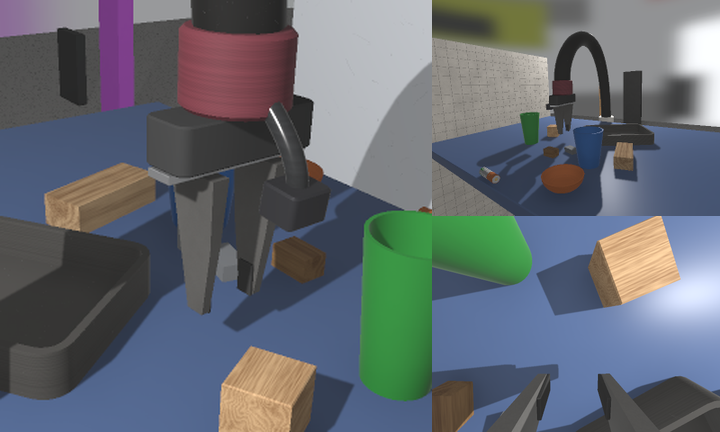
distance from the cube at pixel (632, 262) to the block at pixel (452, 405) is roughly 0.190 m
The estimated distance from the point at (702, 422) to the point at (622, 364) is 0.122 m.
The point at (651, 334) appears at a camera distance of 0.123 m.
